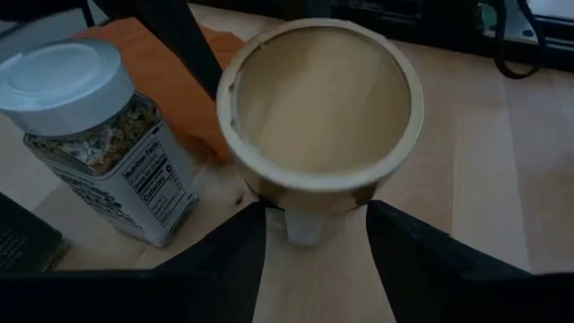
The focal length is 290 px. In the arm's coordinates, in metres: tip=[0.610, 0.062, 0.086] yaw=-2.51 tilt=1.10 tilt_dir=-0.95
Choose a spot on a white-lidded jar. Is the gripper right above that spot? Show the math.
White-lidded jar: pixel (85, 135)
Spot straight below the gripper: (316, 212)
Gap right in the picture ≈ -0.086 m
Gap up in the picture ≈ 0.020 m
Picture right, in the arm's axes = (cos(yaw), sin(yaw)) = (cos(-2.51), sin(-2.51)) = (-0.807, -0.590)
Picture up, in the arm's axes = (-sin(yaw), cos(yaw)) = (0.590, -0.807)
Move = gap right * picture right + gap up * picture up = -0.086 * (-0.807, -0.590) + 0.020 * (0.590, -0.807) = (0.081, 0.035) m
Goal = tip + move = (0.610, 0.062) + (0.081, 0.035) = (0.691, 0.097) m
Distance to move = sqrt(0.081^2 + 0.035^2) = 0.088 m
Lined up (within 0.02 m)? 0.088 >= 0.02, so no
